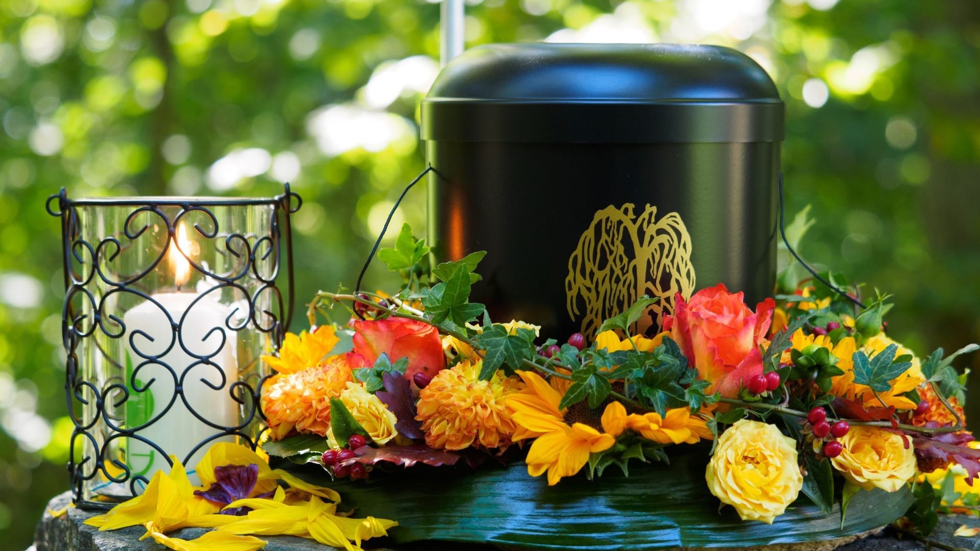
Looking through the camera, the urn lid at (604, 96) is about 71.6 centimetres away.
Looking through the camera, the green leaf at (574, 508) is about 66.4 centimetres away.
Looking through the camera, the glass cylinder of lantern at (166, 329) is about 75.1 centimetres away.
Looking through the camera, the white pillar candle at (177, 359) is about 75.6 centimetres away.
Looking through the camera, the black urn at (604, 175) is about 72.9 centimetres away.
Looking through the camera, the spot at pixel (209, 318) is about 76.0 centimetres away.
